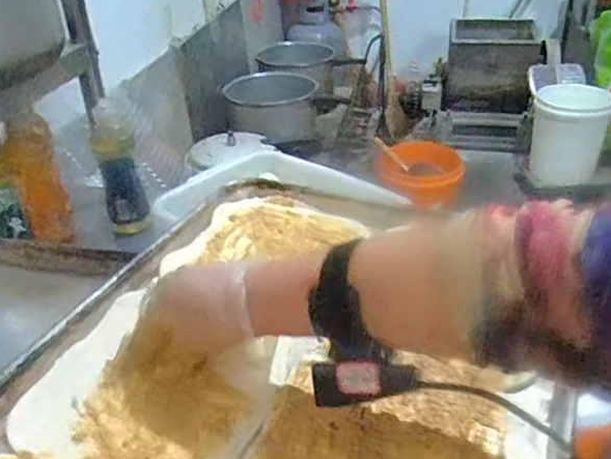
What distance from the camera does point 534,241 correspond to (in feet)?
1.045

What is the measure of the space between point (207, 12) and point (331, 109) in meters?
0.601

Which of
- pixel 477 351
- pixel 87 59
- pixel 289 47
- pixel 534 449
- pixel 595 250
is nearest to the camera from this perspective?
pixel 595 250

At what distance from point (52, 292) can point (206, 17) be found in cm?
185.9

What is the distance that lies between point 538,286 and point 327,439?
201mm

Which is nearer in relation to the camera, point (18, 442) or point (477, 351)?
point (477, 351)

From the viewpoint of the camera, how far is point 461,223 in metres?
0.352

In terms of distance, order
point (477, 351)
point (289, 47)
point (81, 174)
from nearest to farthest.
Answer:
point (477, 351)
point (81, 174)
point (289, 47)

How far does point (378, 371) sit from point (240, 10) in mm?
2474

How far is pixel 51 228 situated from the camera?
1.008 metres

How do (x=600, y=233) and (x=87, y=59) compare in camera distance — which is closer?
(x=600, y=233)

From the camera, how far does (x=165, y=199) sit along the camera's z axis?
2.993 ft

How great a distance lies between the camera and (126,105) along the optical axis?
4.176 ft

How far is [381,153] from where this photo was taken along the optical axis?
89.75 inches

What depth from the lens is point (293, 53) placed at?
2.562 m

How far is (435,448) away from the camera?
0.418 metres

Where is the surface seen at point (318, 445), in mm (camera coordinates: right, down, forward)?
(9, 151, 423)

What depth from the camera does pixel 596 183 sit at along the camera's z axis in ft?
8.722

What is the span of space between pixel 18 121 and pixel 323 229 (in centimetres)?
57.8

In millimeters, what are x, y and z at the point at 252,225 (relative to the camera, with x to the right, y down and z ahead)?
(-59, -5, 674)

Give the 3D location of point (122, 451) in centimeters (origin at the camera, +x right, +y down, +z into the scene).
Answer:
(-13.0, 15.8, 42.9)

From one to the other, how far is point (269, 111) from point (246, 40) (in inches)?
27.59
